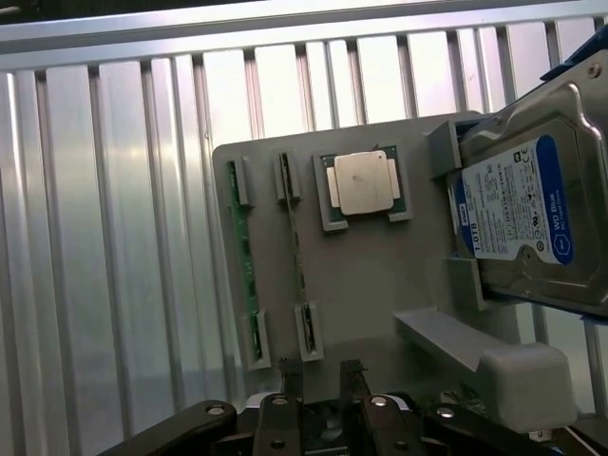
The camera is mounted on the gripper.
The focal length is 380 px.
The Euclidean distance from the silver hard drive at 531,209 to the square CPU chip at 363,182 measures 0.110 meters.
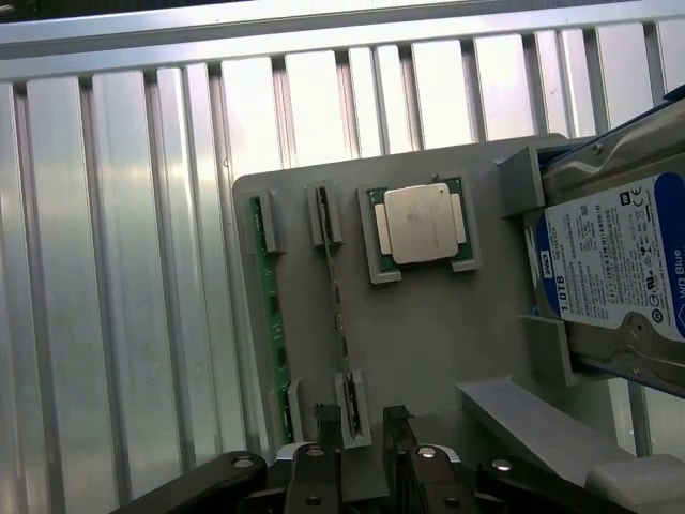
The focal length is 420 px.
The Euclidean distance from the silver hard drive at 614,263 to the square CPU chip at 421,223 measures 0.097 meters.
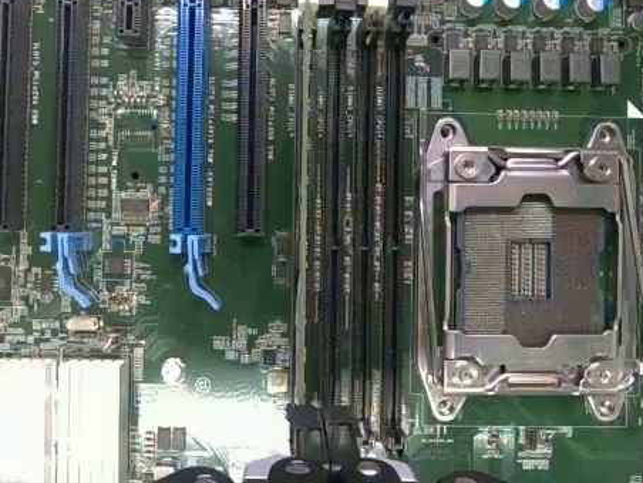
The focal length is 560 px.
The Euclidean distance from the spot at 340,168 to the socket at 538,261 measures 0.075 meters.
